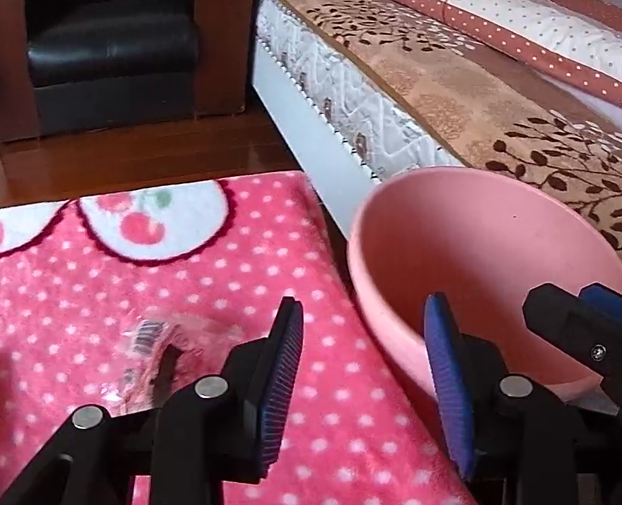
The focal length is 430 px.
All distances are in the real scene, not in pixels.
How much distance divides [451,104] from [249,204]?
0.346 meters

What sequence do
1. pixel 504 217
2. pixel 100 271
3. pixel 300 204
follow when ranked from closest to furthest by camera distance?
pixel 100 271, pixel 300 204, pixel 504 217

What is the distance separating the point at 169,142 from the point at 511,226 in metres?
1.130

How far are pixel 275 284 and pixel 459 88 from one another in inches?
17.33

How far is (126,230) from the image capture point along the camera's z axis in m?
0.290

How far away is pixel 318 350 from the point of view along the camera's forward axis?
0.243m

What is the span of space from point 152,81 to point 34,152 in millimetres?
464

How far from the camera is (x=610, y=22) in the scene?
1032 mm

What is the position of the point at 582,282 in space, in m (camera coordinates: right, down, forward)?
(0.232, 0.032, 0.314)

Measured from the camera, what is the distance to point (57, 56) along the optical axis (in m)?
0.996

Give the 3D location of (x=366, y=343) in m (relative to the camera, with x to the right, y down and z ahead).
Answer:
(0.032, 0.054, 0.245)

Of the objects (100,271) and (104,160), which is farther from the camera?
(104,160)

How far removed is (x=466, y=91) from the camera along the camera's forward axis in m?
0.541

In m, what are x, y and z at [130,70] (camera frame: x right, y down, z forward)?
(-0.562, -0.523, 1.118)

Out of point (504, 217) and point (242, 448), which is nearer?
point (242, 448)

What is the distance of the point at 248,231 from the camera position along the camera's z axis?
30.6cm

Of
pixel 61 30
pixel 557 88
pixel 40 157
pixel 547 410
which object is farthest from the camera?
pixel 40 157

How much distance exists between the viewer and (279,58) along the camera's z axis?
1065 mm

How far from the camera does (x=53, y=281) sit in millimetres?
254

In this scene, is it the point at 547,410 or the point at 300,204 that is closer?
the point at 547,410

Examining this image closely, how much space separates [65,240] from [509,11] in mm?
774

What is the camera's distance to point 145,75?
1159 mm

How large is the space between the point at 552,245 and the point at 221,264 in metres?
0.284
